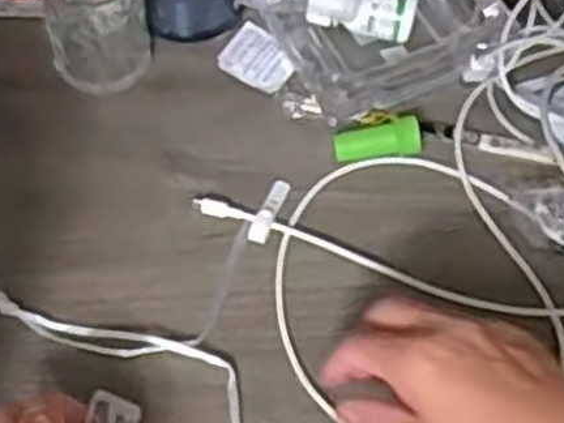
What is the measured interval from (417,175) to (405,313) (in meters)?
0.17

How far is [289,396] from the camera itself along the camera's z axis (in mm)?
531

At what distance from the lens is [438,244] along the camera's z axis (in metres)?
0.59

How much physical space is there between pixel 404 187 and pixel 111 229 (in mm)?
191

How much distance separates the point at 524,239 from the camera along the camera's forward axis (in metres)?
0.59

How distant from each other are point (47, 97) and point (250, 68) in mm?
142

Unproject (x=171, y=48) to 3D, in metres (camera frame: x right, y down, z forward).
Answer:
(-0.080, -0.115, 0.656)

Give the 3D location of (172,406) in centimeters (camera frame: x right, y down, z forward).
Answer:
(-6.4, 11.3, 52.2)

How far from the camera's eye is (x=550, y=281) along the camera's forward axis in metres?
0.58

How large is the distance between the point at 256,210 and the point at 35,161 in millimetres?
154

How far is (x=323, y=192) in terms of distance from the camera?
0.60 meters

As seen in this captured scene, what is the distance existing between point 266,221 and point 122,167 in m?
0.11

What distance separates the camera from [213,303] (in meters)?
0.56

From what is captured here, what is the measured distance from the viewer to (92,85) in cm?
63.4

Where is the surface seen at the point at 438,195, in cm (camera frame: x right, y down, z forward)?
(9.8, -0.9, 60.7)

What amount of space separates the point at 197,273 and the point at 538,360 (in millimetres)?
220

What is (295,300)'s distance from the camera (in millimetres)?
567

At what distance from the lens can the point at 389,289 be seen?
22.38 inches
